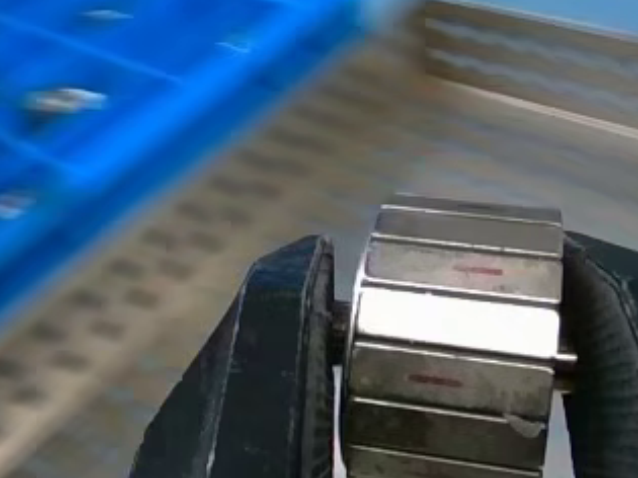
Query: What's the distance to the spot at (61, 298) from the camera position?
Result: 0.238 m.
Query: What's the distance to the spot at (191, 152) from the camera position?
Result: 0.260 m.
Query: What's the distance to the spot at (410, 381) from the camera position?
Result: 0.084 m.
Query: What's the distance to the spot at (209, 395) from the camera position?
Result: 0.070 m.
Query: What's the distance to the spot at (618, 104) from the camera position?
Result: 0.279 m.
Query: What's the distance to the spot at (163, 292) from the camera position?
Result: 0.265 m.
